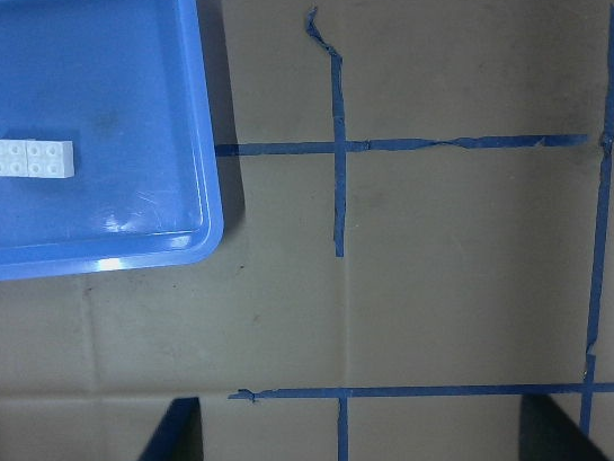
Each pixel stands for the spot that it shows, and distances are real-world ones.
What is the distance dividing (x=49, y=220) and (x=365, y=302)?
1.005 feet

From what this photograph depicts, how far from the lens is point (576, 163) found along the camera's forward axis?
0.46m

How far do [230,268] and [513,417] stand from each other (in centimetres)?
31.6

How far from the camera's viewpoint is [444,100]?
45.2 cm

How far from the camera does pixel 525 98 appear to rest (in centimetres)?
44.9

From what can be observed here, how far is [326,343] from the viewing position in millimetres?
508

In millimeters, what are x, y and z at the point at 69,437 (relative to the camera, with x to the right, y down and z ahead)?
(-242, 211, 544)

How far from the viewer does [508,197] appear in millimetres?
469

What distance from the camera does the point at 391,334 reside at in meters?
0.50

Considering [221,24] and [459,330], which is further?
[459,330]

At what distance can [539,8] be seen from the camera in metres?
0.43

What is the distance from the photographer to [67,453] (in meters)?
0.55

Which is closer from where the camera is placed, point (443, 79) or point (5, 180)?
point (443, 79)

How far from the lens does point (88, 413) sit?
0.54 metres

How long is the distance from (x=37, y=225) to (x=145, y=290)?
116 mm

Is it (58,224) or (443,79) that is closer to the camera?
(443,79)

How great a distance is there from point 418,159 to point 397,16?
0.12 m

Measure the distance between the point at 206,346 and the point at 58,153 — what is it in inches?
8.78

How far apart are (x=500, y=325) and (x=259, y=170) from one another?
27.1cm

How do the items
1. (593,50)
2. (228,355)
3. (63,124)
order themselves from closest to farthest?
(593,50), (63,124), (228,355)

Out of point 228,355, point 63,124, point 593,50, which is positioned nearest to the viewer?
point 593,50

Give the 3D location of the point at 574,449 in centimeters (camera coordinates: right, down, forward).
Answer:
(5.9, 4.9, 11.5)

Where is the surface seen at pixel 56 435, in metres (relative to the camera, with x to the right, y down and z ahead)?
(-0.255, 0.209, 0.544)
